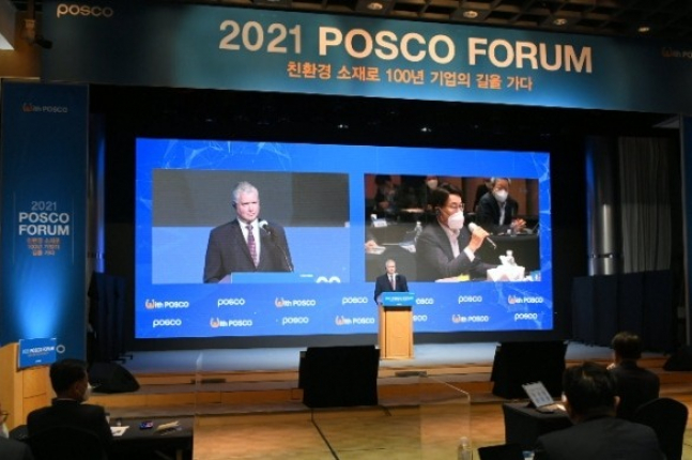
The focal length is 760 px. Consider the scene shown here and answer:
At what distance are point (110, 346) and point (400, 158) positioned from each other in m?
4.84

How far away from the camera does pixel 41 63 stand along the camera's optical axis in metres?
7.82

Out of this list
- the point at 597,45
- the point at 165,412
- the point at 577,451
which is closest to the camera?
the point at 577,451

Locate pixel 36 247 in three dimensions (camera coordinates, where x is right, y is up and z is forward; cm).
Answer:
(-308, -18, 756)

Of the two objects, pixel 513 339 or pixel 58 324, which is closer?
pixel 58 324

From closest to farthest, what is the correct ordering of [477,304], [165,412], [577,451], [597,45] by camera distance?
[577,451] < [165,412] < [597,45] < [477,304]

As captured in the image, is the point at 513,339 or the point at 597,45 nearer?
the point at 597,45

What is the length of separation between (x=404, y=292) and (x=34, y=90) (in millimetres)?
4812

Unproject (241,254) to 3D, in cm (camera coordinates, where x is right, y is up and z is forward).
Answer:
(-146, -33, 1055)

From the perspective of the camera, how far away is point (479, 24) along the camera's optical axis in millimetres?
8938

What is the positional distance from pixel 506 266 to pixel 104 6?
6701mm

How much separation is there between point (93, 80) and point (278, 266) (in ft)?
12.7

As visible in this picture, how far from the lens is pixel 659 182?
12.5 m

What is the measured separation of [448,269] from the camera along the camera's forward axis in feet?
36.8

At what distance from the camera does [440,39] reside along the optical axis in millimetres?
8680

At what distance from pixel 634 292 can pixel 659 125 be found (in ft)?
7.64

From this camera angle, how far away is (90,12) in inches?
308

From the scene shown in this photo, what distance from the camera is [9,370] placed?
6418 mm

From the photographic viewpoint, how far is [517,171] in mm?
11555

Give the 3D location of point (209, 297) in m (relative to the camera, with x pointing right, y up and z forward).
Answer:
(-1.89, -0.94, 10.46)

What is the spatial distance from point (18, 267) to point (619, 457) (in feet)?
21.7

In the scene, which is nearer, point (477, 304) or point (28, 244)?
point (28, 244)

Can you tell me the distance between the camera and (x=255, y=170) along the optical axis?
10656mm
